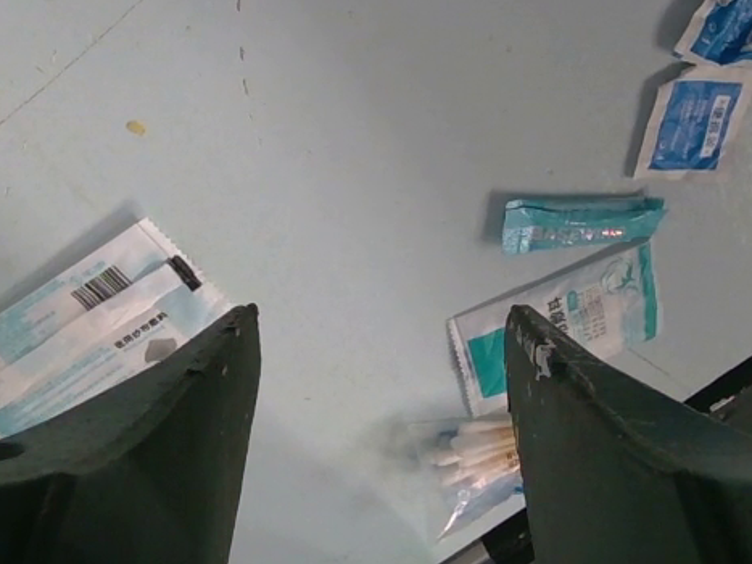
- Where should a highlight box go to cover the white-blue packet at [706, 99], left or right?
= right
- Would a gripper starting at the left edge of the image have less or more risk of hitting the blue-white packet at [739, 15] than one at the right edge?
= less
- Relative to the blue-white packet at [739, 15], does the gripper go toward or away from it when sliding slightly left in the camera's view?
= away from
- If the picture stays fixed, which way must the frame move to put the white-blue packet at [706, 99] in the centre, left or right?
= right
